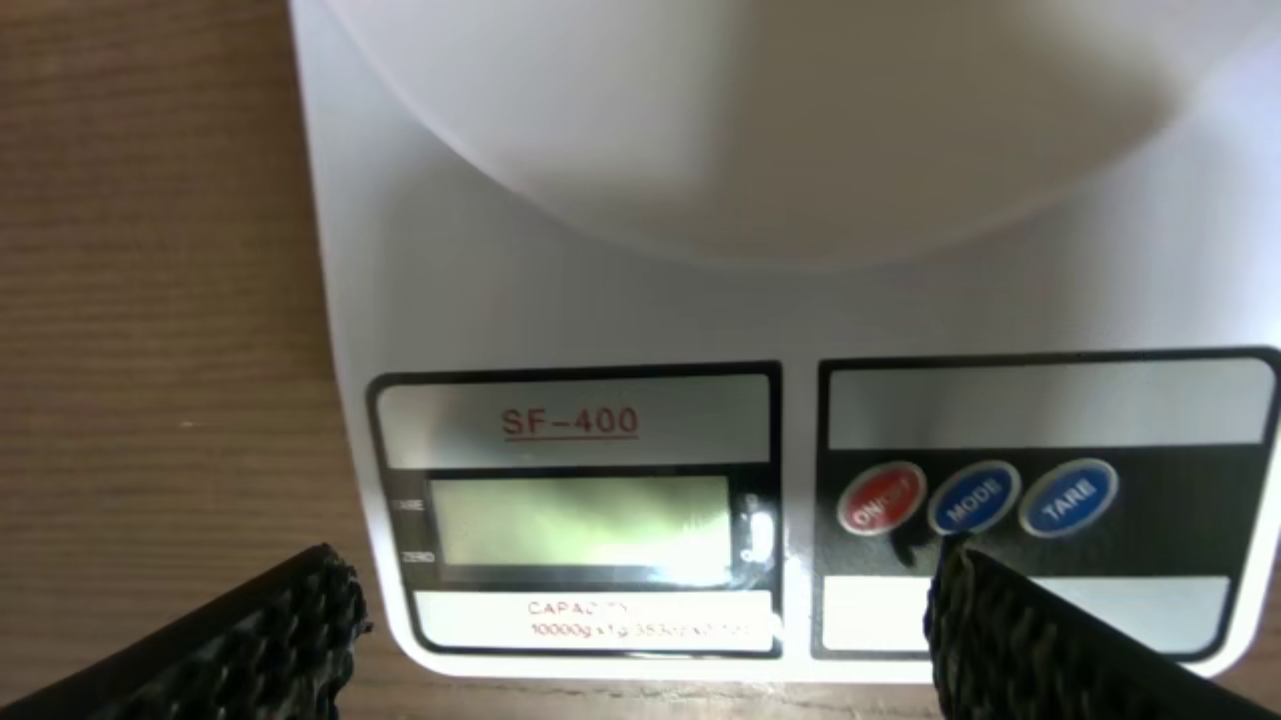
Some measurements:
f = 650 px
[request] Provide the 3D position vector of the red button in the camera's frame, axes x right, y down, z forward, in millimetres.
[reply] [38, 22, 105]
